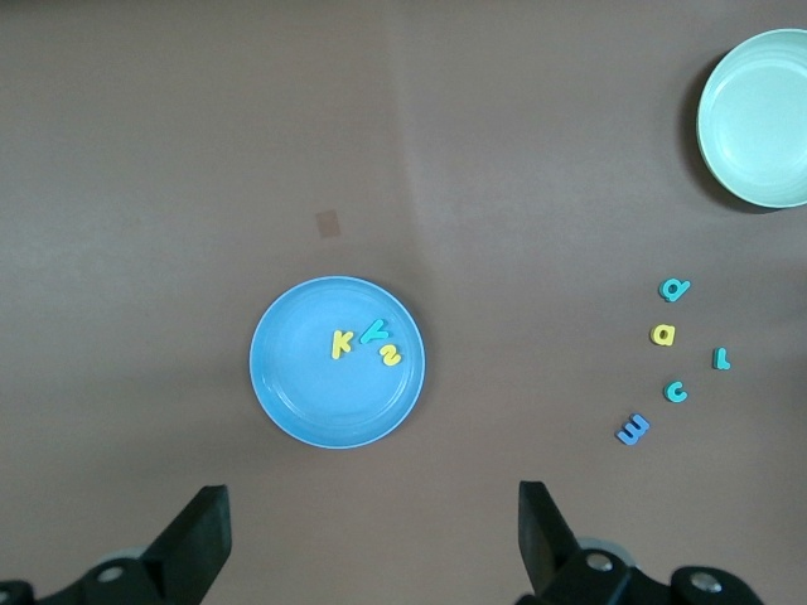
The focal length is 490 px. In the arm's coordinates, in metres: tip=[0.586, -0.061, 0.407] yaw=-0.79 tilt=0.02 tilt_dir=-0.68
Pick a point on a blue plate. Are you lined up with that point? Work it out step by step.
Blue plate: at (332, 396)
Going straight down, the gripper lands at: (391, 332)
Offset right in the picture ≈ -0.071 m
Offset up in the picture ≈ -0.075 m
Picture right, in the arm's axes = (cos(yaw), sin(yaw)) = (cos(-0.79), sin(-0.79)) = (0.704, -0.710)
Picture up, in the arm's axes = (-sin(yaw), cos(yaw)) = (0.710, 0.704)
Move = offset right × picture right + offset up × picture up = -0.071 × (0.704, -0.710) + (-0.075) × (0.710, 0.704) = (-0.103, -0.002) m
Target = tip + move = (0.586, -0.061) + (-0.103, -0.002) = (0.483, -0.063) m
Distance to move = √((-0.103)² + (-0.002)²) = 0.103 m
Lined up (within 0.02 m)? 0.103 ≥ 0.02, so no
